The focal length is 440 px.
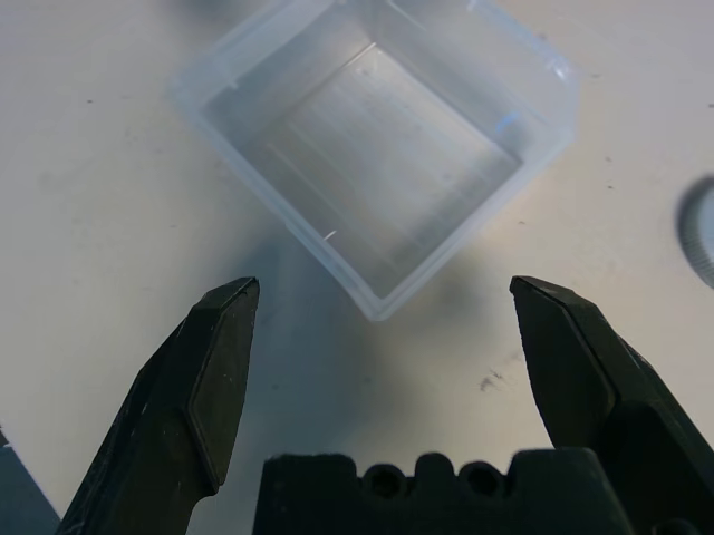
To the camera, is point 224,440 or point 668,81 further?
point 668,81

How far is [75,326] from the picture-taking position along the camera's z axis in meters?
0.186

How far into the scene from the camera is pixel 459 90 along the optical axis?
0.677ft

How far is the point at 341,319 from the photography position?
0.585ft

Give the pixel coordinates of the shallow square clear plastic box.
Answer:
(374, 156)

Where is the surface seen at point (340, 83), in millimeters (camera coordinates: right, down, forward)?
(-4, -90, 214)

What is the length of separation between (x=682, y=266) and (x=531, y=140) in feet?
0.260

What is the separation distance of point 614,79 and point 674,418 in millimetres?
185

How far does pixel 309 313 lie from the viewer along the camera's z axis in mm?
180

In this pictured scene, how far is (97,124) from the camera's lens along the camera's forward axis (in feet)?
0.719

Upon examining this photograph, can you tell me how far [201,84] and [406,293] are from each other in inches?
5.85

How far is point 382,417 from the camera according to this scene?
165 millimetres

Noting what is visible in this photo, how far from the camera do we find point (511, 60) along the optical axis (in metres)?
0.208

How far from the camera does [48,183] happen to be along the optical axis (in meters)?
0.210

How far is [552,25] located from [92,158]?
234 millimetres

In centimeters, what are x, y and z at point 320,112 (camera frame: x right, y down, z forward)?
(-1.3, -7.5, 21.0)

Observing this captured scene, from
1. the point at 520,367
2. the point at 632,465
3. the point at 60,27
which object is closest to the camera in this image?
the point at 632,465

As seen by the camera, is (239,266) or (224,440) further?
(239,266)
